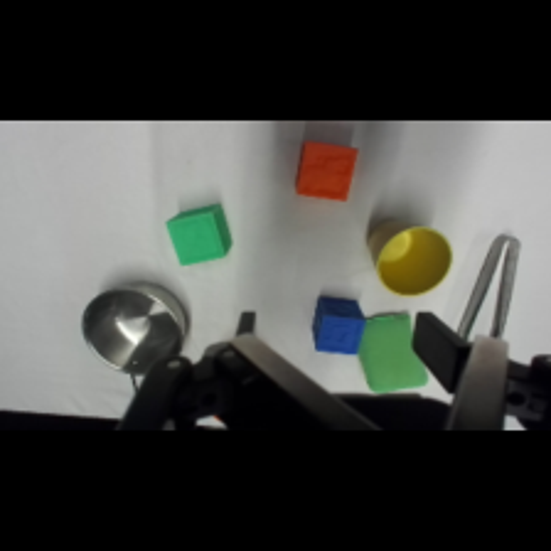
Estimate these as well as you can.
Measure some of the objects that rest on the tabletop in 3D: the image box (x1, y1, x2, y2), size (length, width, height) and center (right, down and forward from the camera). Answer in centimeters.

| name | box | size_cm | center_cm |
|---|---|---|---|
| green cube | [167, 204, 231, 266] | [6.2, 5.9, 5.0] | [-8.9, -5.4, 37.0] |
| yellow cup | [369, 221, 453, 295] | [7.8, 7.7, 7.5] | [15.7, -3.0, 36.1] |
| blue cube | [312, 298, 367, 354] | [6.4, 6.3, 5.0] | [8.4, 6.7, 41.3] |
| metal bowl | [81, 283, 187, 376] | [13.5, 12.3, 4.8] | [-19.0, 7.0, 42.1] |

